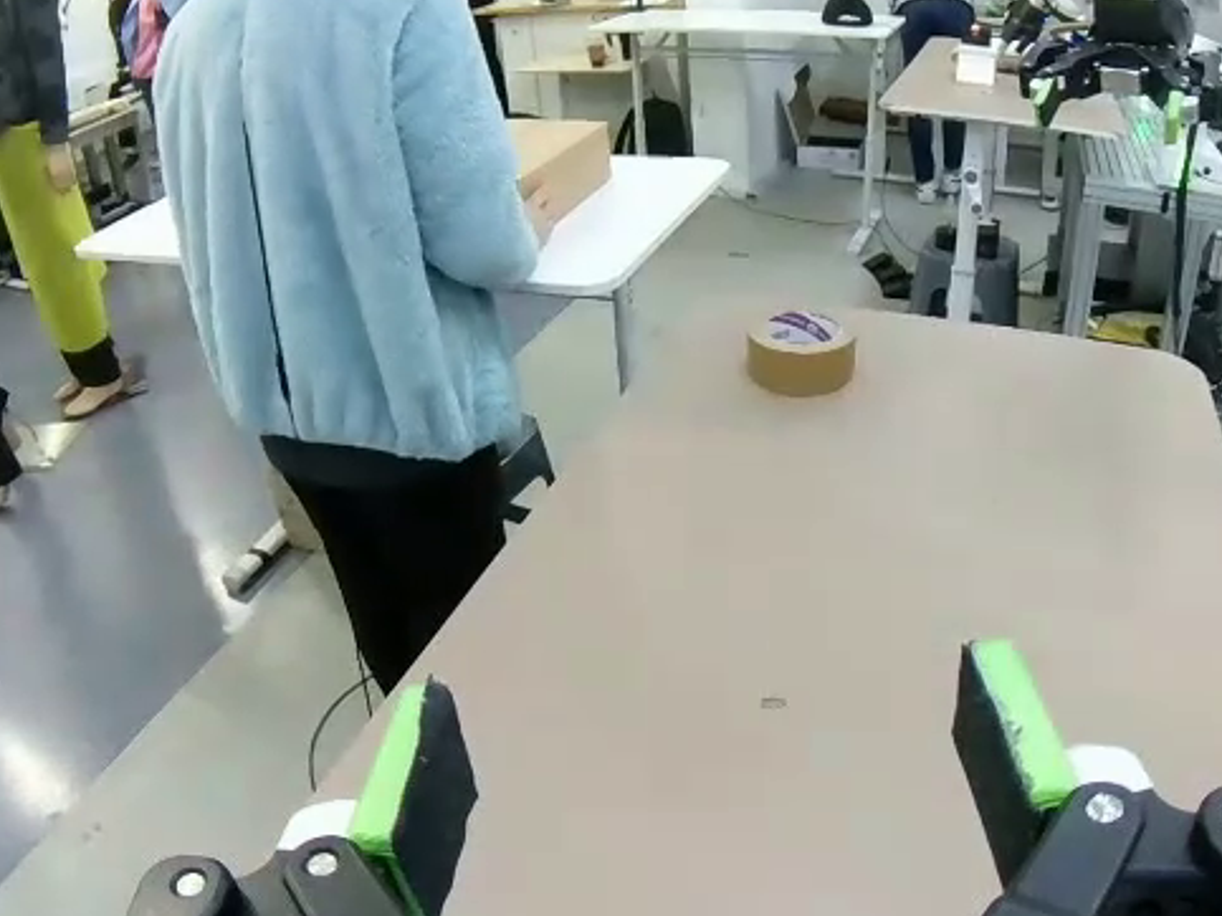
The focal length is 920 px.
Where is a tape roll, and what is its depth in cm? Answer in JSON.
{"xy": [803, 350], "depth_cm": 85.4}
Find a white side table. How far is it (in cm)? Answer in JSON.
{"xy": [636, 218], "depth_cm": 136.9}
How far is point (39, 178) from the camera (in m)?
2.12
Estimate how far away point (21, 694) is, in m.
1.67
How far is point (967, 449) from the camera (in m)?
0.79
